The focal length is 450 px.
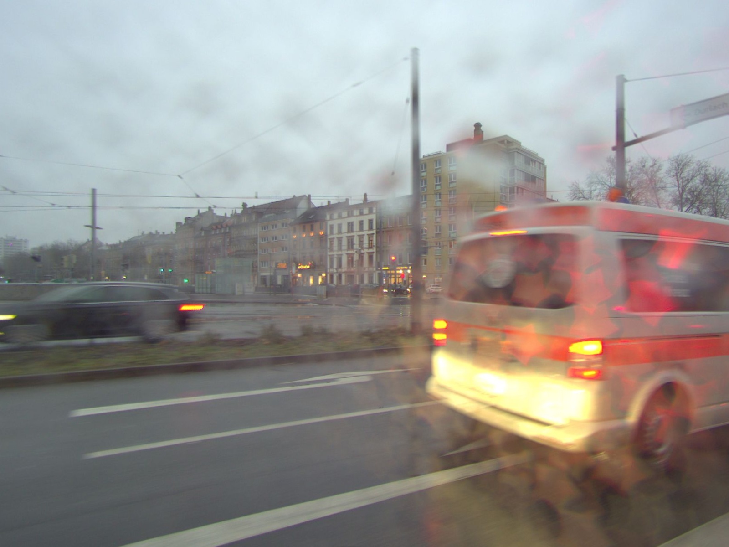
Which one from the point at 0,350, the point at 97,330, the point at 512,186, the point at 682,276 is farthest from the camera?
the point at 512,186

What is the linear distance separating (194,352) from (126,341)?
2.49 meters

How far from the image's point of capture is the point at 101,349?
27.0ft

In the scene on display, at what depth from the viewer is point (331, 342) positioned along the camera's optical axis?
9318 millimetres

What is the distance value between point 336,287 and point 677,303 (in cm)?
4837

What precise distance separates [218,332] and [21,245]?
79.1ft

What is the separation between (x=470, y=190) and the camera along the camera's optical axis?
240 ft

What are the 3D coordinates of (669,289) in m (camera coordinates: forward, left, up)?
(3.52, -2.34, -0.12)

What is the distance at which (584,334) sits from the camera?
3.20 metres

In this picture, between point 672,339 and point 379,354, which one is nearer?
point 672,339

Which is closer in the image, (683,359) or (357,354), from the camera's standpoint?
(683,359)

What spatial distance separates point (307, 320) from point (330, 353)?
12.0ft

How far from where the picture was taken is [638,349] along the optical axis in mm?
3402

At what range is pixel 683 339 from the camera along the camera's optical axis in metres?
3.53

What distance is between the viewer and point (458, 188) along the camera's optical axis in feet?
244

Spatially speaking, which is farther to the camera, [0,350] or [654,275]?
[0,350]

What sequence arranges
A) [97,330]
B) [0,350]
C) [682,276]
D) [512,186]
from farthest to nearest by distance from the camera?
[512,186] > [97,330] > [0,350] > [682,276]

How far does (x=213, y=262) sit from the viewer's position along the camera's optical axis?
175 feet

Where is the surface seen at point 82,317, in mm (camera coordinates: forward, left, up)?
(9837, 6305, -939)

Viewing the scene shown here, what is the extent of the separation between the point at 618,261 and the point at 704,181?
36.7 feet

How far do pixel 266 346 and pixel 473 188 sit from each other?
68338 mm

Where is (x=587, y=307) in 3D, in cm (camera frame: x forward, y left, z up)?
(324, -158, -23)

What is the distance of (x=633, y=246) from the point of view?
11.7 ft
